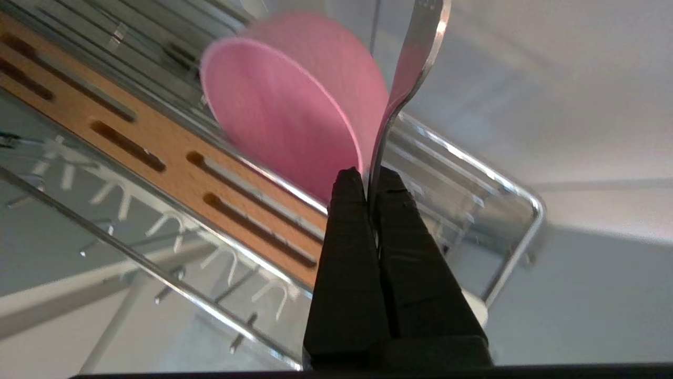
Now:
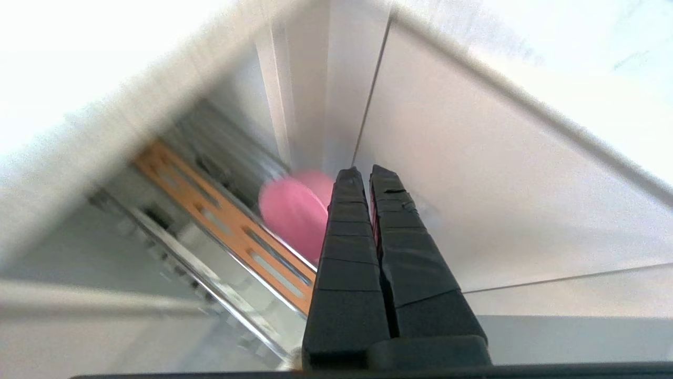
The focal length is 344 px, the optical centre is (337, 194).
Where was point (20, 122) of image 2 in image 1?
out of view
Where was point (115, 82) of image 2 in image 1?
out of view
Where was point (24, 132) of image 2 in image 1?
out of view
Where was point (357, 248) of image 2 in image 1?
on the gripper
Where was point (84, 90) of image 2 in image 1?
out of view
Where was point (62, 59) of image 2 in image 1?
out of view
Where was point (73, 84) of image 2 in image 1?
out of view
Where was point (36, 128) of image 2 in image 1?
out of view
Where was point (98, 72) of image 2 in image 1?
out of view
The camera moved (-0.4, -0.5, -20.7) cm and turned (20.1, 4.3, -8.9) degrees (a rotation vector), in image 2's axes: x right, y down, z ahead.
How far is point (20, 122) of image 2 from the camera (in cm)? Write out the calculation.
Match in image 1: out of view, so can't triangulate
Estimated depth ~ 16.9 cm
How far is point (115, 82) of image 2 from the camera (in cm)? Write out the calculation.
Match in image 1: out of view, so can't triangulate
Estimated depth ~ 18.3 cm
